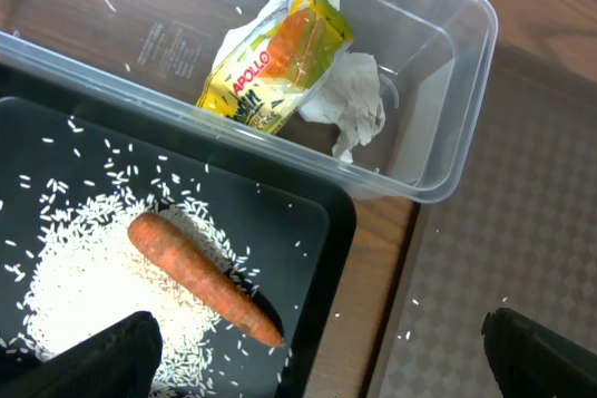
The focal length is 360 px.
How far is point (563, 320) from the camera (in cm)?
30.6
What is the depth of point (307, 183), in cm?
26.1
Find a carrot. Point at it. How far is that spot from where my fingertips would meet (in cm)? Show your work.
Where the fingertips would meet: pixel (316, 329), depth ≈ 9.5 cm
Carrot: pixel (157, 238), depth ≈ 22.6 cm
Ahead = object depth − fingertip depth = 22.6 − 9.5 = 13.1 cm
Right of the fingertips ≈ -10.1 cm
Down from the fingertips ≈ -1.1 cm
Distance = √(ahead² + right² + down²) = √(13.1² + (-10.1)² + (-1.1)²) = 16.6 cm
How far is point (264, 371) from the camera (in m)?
0.26
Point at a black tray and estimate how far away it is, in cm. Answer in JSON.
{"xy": [31, 105], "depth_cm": 24.7}
